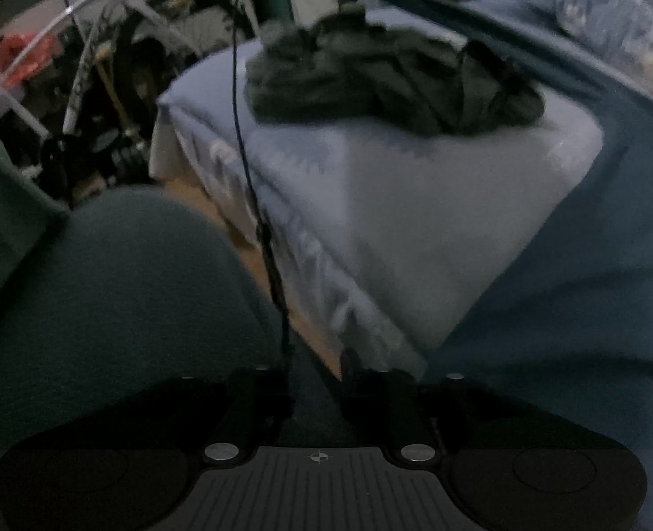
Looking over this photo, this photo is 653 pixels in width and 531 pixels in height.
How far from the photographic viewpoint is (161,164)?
72.0 centimetres

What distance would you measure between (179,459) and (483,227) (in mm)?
231

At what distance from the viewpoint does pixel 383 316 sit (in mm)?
220

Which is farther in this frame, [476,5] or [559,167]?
[476,5]

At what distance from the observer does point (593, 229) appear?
206mm

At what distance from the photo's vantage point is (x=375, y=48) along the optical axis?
1.015ft

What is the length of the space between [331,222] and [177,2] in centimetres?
127.1

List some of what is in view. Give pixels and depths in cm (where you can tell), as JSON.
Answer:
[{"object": "thin black cable", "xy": [253, 198]}, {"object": "large dark teal-blue garment", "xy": [569, 287], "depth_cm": 17.8}]

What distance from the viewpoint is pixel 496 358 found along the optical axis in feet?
0.528

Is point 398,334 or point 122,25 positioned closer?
point 398,334

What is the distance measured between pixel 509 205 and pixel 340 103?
18.8cm

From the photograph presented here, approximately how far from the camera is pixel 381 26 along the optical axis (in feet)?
1.075

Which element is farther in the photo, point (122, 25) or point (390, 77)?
point (122, 25)

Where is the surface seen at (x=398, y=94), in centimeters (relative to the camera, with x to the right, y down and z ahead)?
(6.8, -16.1, 28.3)

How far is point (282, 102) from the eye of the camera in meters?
0.317

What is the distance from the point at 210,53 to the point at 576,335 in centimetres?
143.8

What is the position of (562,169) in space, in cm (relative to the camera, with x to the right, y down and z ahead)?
(22.0, -9.1, 24.8)

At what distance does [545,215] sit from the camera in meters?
0.221
